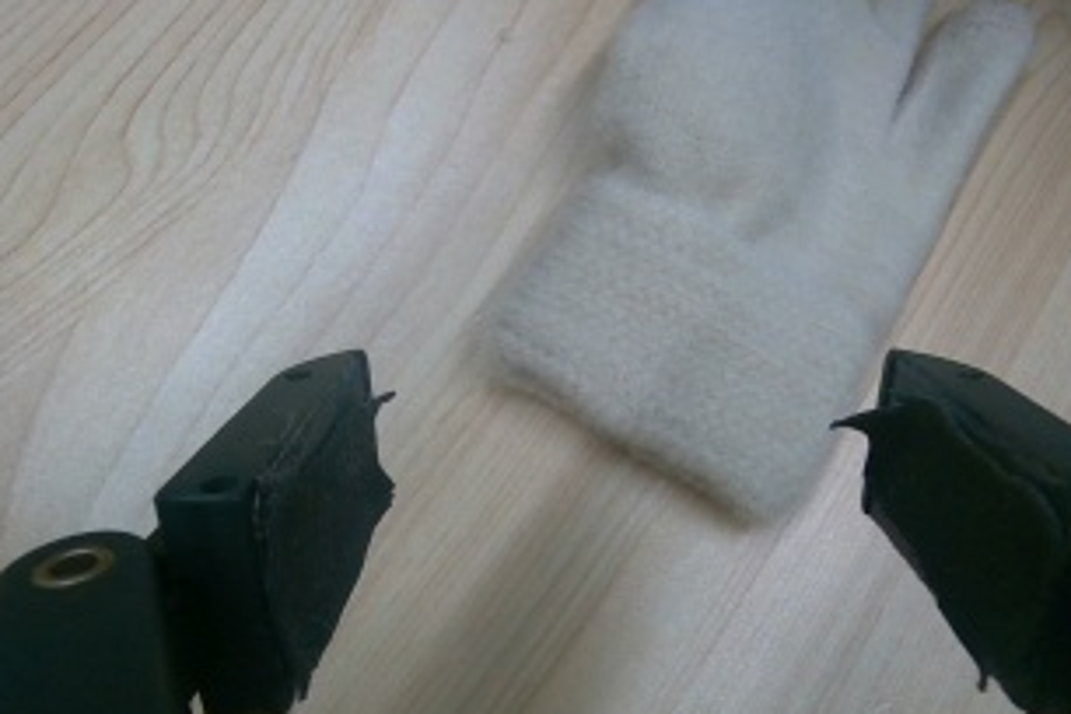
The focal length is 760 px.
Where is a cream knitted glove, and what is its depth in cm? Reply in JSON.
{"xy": [694, 316], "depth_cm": 16.7}
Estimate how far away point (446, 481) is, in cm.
16.1
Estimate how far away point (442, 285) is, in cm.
17.3
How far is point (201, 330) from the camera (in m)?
0.162
